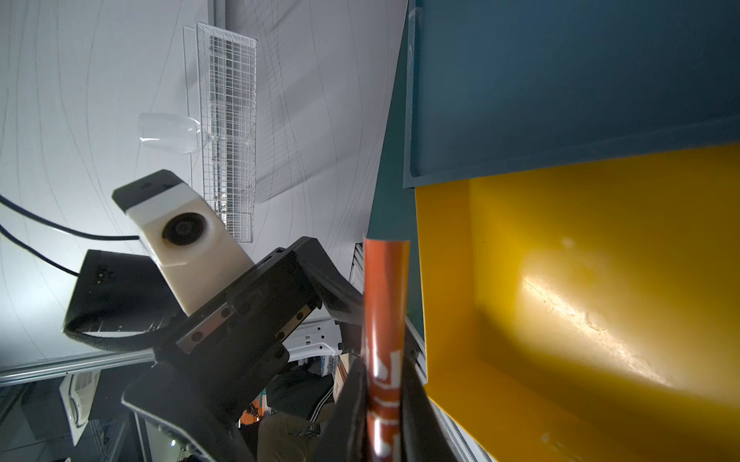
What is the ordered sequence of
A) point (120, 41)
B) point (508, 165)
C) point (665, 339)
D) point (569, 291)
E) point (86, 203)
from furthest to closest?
point (86, 203)
point (120, 41)
point (569, 291)
point (665, 339)
point (508, 165)

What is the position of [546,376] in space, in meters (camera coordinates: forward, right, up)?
(0.179, 0.120, -0.096)

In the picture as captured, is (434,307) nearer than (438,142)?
No

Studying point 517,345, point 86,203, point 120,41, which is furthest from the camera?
point 86,203

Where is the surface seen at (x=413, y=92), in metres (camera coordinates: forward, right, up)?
(0.184, 0.029, 0.090)

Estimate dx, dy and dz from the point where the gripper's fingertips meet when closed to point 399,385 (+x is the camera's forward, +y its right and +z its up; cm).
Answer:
(-2.8, 0.6, 1.3)

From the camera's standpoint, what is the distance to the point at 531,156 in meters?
0.102

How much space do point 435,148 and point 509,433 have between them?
174 mm

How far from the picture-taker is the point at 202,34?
1.659 feet

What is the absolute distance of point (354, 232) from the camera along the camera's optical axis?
2.757ft

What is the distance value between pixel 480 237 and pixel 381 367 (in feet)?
0.578

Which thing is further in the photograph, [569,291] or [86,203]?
[86,203]

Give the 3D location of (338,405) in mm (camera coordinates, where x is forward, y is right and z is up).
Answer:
(65, -9, -41)

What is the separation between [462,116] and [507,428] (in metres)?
0.184

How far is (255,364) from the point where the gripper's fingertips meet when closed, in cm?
11.4

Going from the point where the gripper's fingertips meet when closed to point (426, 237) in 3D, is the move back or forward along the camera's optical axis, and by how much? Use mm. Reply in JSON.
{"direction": "forward", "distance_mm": 104}

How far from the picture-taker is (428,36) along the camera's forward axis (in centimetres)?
17.8

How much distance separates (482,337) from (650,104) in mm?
186

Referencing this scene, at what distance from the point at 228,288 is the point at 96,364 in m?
0.852

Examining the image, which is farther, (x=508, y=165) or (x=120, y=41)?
(x=120, y=41)

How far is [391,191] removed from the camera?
0.679m

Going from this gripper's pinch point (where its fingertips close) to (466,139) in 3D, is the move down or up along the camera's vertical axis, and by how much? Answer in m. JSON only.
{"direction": "up", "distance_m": 0.097}

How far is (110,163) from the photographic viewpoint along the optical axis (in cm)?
54.5

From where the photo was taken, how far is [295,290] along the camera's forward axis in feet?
0.631

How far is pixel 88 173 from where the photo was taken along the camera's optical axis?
21.29 inches

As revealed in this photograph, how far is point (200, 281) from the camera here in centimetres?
16.1

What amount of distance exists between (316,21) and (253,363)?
65.3 centimetres
